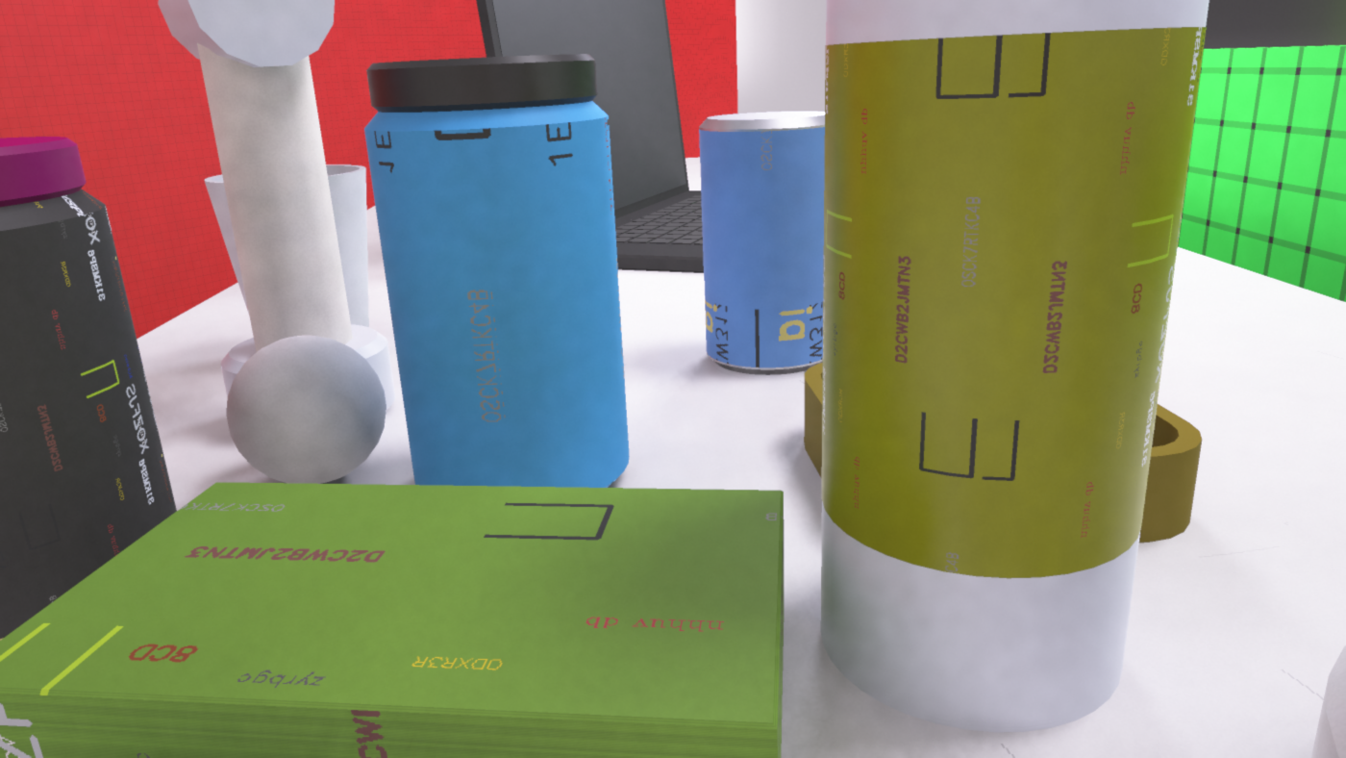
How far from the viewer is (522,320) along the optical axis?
29.9 centimetres

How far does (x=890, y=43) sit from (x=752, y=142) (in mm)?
249

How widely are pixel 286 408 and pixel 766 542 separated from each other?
19.0 centimetres

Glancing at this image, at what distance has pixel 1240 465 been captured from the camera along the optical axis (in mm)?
343

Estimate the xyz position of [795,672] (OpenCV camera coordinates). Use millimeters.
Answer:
(31, 75, 238)

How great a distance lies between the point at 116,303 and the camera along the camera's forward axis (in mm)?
277

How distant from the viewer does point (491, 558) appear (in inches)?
8.96

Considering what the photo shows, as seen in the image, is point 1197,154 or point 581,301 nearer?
point 581,301

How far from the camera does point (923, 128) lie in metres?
0.180

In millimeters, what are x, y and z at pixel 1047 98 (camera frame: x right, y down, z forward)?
(68, -51, 170)

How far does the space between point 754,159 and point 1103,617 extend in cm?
27.2

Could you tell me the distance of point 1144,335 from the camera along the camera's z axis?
192 millimetres

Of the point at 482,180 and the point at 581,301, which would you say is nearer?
the point at 482,180

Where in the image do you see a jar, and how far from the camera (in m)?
(501,268), 0.293 m

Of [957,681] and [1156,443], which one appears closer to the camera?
[957,681]

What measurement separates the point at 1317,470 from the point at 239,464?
1.347 feet

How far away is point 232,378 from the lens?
401mm

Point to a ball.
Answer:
[306, 410]

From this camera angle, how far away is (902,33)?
17.8cm
